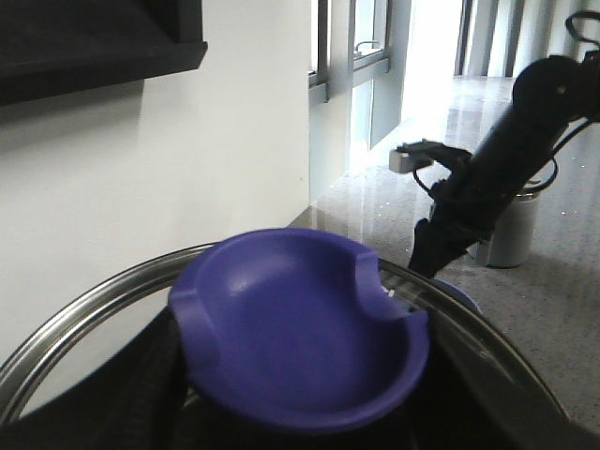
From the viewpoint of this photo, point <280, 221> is seven hundred sixty millimetres away.
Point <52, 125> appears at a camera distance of three hundred sixty-one millimetres.
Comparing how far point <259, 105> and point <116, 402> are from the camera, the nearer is point <116, 402>.
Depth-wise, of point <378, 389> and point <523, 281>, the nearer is point <378, 389>.
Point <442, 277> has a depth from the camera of six hundred thirty-four millimetres.
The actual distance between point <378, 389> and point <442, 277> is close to five hundred seventy-four millimetres.
